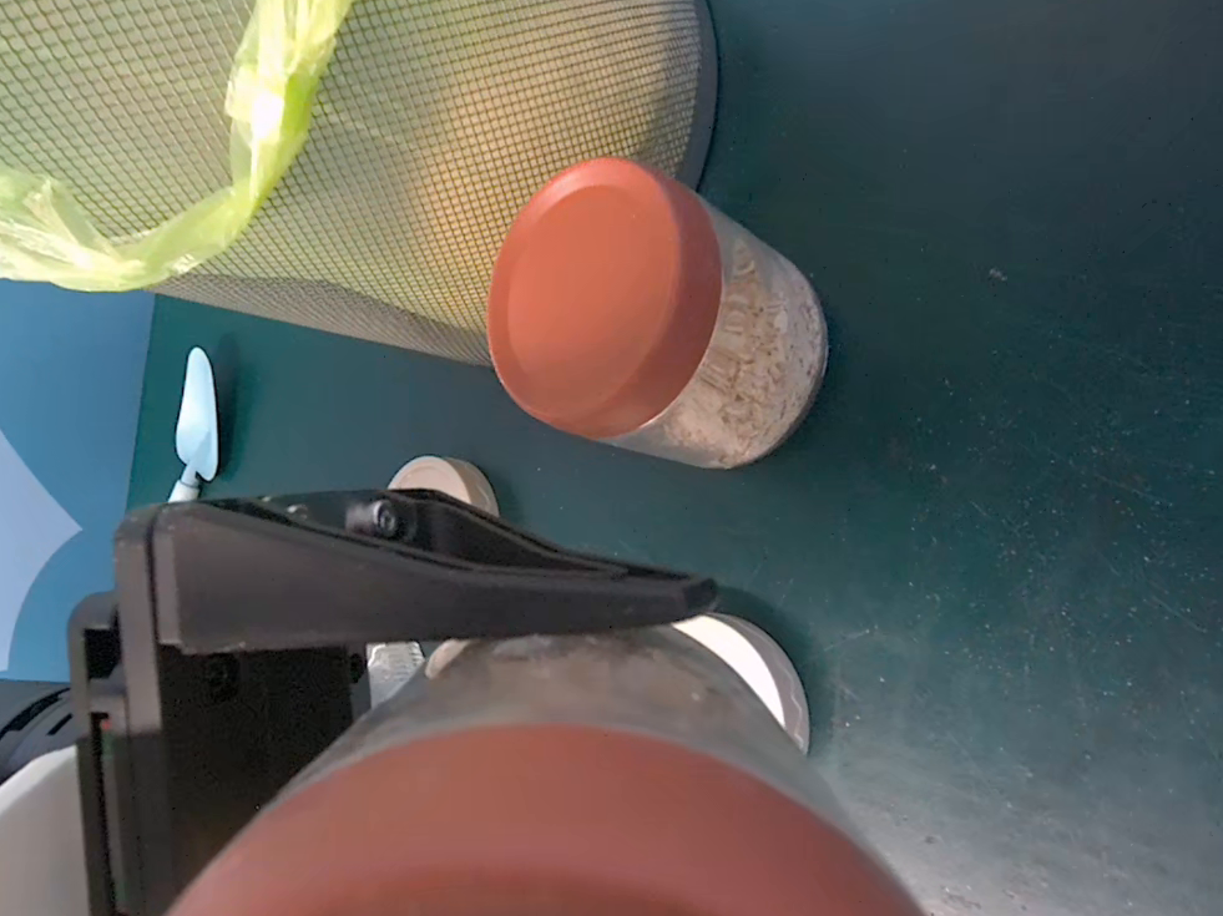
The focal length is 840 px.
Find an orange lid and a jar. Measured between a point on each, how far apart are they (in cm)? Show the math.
Orange lid: at (607, 268), depth ≈ 26.1 cm
Jar: at (657, 330), depth ≈ 24.7 cm
Difference in the image plane ≈ 2.5 cm
Depth difference = 26.1 − 24.7 = 1.4 cm
Total distance = √(difference in the image plane² + depth difference²) = √(2.5² + 1.4²) = 2.9 cm
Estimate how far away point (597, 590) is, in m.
0.13
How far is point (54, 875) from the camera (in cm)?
13.2
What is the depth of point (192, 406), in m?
0.65
